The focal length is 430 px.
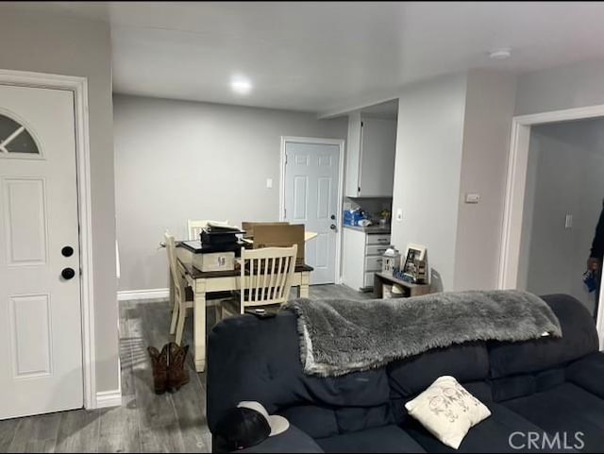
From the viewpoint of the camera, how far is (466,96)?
3.35m

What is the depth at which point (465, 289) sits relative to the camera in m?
3.58

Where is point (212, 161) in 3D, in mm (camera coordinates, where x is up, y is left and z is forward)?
(784, 1073, 5203)

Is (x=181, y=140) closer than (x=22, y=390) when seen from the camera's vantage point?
No

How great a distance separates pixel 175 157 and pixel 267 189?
3.90 feet

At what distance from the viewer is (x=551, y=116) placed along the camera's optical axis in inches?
127

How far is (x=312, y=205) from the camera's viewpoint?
5750 mm

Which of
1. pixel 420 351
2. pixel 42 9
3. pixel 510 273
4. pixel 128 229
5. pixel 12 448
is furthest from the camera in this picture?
pixel 128 229

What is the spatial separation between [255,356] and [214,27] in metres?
1.26

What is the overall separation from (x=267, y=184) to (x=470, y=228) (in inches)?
107

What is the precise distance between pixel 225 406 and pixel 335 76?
2776 mm

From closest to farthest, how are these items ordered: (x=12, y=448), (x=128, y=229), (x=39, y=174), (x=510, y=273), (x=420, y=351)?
(x=12, y=448) < (x=420, y=351) < (x=39, y=174) < (x=510, y=273) < (x=128, y=229)

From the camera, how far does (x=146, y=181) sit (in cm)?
492

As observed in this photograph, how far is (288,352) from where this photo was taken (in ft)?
5.98

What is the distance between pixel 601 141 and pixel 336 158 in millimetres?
2940

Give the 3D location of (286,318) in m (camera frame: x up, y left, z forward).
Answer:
(-0.40, 0.07, 1.91)

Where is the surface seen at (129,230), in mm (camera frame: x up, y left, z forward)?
(-43, 1947, 4887)

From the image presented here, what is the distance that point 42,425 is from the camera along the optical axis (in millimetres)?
2334

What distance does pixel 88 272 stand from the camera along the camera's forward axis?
2561 millimetres

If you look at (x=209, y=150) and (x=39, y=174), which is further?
(x=209, y=150)

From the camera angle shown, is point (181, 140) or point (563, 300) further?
point (181, 140)

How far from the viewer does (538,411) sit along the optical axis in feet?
6.66

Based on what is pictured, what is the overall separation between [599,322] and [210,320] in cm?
323
